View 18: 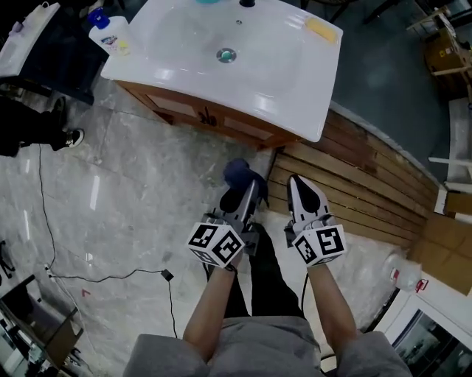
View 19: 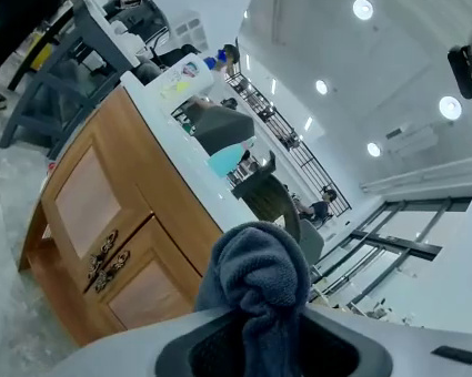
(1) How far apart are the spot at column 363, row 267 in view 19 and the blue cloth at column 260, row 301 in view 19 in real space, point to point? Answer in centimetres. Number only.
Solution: 424
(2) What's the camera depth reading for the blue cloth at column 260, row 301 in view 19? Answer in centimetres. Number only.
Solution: 7
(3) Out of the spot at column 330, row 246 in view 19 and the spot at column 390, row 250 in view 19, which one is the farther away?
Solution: spot at column 330, row 246 in view 19
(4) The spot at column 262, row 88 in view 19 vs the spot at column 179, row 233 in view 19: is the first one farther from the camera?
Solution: Yep.
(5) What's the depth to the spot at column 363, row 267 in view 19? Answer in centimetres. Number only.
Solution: 277
